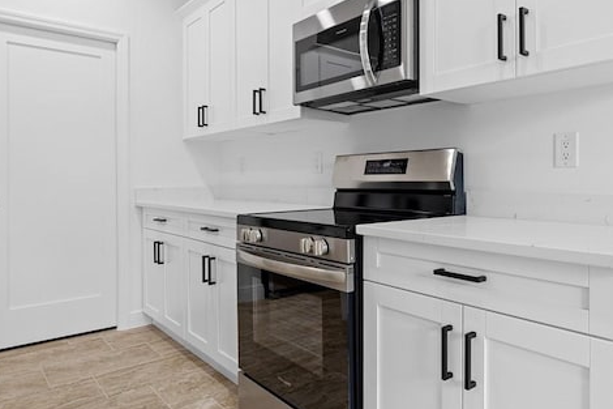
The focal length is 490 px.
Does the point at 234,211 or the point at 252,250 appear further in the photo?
the point at 234,211

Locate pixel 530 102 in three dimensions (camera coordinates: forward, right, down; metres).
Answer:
(1.72, 0.81, -0.37)

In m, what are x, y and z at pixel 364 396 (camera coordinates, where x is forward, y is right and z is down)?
(1.64, 0.19, 0.63)

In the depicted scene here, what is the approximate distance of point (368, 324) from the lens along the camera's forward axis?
161 centimetres

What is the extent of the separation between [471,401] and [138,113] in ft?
10.1

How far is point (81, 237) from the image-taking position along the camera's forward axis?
3.45 meters

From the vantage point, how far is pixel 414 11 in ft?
5.61

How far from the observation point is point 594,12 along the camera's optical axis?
1239 millimetres

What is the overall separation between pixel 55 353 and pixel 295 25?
95.7 inches

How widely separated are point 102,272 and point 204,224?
130 cm

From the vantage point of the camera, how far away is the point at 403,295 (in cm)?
148

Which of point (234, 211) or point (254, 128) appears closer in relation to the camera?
point (234, 211)

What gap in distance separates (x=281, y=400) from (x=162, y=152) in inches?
91.5

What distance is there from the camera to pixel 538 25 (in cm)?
136

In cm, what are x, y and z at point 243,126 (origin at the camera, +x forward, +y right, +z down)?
(291, -37, -46)

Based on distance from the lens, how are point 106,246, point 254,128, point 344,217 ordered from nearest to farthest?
point 344,217 → point 254,128 → point 106,246

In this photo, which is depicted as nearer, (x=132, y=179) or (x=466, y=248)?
(x=466, y=248)

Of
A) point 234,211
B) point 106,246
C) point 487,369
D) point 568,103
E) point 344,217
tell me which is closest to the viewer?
point 487,369

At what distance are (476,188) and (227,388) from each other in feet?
5.12

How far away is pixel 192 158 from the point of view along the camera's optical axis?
3854mm

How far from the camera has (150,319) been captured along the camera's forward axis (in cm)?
367

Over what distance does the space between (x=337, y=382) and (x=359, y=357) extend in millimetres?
133

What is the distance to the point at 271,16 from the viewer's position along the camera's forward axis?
2.57m
